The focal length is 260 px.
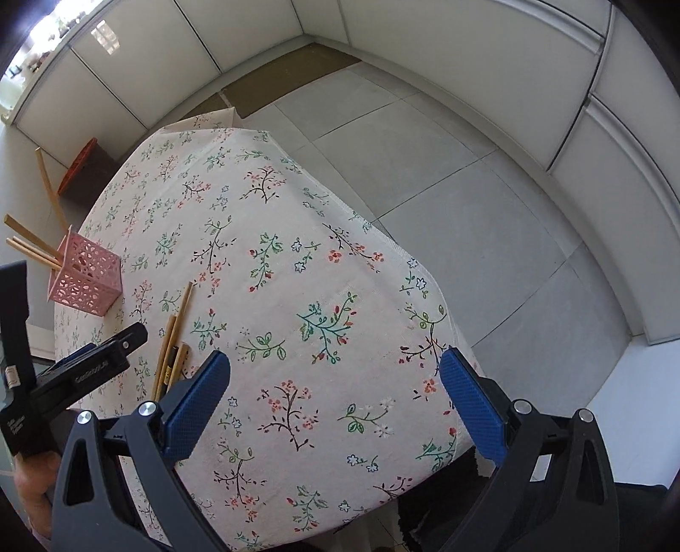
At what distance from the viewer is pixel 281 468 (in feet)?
0.54

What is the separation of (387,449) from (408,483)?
0.04 m

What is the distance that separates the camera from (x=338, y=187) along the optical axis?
549mm

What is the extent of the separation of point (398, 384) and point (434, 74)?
67.0 centimetres

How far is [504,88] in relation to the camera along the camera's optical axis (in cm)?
31.4

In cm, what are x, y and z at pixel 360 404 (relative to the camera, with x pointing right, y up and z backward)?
(1.7, -8.7, -16.9)

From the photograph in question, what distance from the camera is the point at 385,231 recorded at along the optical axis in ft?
1.62

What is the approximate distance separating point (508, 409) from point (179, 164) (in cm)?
43.8

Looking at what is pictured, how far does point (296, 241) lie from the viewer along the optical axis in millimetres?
217

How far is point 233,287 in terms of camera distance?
22.1 cm

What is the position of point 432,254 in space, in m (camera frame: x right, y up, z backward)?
(0.179, 0.048, -0.460)

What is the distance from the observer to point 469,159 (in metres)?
0.50

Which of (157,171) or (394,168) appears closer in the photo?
(157,171)

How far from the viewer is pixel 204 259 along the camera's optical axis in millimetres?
239

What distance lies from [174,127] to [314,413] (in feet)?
1.81

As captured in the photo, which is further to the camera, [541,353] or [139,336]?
[541,353]

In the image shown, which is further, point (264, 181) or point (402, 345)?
point (264, 181)

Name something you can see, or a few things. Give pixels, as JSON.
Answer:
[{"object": "pink lattice holder", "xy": [86, 276]}, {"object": "red liner", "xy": [76, 166]}]
